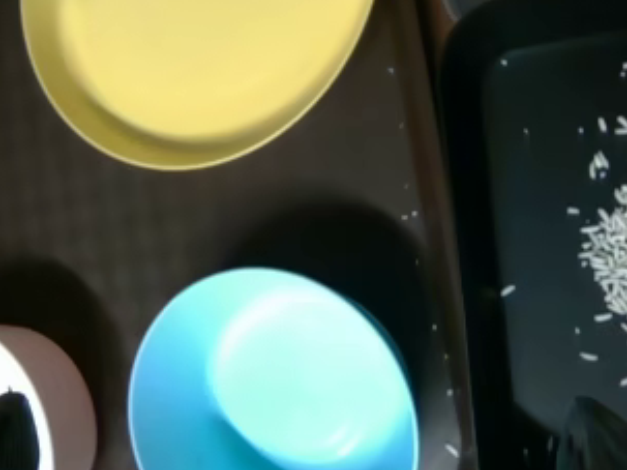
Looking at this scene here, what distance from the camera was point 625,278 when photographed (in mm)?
252

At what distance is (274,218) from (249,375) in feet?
0.232

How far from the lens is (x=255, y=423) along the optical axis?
0.993 feet

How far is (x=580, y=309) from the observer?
0.259 m

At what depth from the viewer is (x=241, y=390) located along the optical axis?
303 mm

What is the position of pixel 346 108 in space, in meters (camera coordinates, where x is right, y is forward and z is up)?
(0.014, 0.287, 0.054)

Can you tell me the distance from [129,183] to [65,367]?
0.314ft

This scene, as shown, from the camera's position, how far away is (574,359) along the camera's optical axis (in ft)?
0.854

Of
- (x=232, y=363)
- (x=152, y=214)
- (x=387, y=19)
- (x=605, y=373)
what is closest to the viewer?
(x=605, y=373)

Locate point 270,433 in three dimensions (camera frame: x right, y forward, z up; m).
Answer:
(-0.020, 0.301, -0.088)

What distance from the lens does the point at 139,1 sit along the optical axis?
320 mm

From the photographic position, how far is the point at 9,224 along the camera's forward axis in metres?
0.356

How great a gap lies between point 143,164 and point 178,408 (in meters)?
0.109

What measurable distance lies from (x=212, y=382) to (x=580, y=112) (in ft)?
0.622

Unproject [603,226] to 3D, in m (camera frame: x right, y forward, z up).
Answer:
(0.108, 0.254, 0.003)

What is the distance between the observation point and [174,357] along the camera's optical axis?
0.933 ft

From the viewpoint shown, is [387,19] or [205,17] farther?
[205,17]

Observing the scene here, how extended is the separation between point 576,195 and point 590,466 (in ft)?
0.593

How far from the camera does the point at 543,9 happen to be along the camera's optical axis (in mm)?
246

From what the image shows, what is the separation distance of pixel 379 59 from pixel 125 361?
190 mm

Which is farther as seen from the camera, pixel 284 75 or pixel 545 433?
pixel 284 75

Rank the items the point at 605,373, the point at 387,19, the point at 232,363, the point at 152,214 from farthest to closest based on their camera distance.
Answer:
1. the point at 152,214
2. the point at 232,363
3. the point at 387,19
4. the point at 605,373
